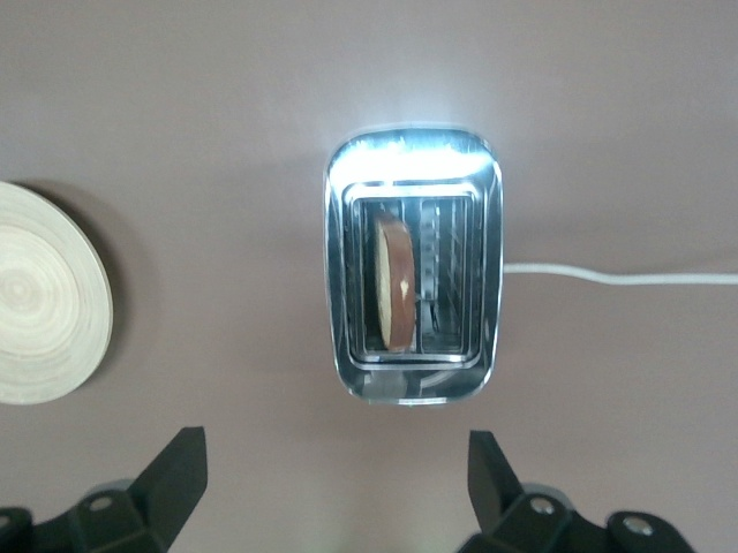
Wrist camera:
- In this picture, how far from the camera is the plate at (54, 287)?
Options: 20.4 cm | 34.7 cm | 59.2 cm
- 59.2 cm
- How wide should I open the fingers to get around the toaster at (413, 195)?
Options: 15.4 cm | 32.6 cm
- 15.4 cm
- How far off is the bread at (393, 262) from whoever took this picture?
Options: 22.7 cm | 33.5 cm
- 33.5 cm
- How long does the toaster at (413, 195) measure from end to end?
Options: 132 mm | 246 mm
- 246 mm
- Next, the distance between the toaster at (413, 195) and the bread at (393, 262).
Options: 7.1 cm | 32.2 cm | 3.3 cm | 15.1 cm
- 7.1 cm
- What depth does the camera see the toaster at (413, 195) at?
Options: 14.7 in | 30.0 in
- 14.7 in
